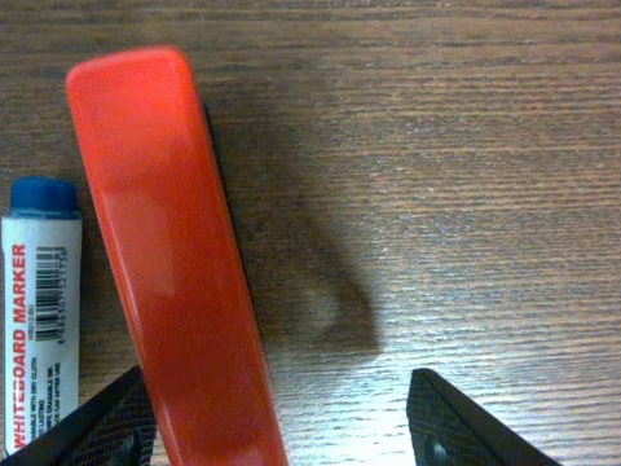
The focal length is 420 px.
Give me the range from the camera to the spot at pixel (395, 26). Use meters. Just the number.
0.107
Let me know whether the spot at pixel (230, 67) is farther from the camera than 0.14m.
no
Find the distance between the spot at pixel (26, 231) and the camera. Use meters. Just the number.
0.084
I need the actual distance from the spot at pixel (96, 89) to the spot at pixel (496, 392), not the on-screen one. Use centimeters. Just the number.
12.0
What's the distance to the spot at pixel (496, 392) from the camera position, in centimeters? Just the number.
11.7
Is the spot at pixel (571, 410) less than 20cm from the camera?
yes
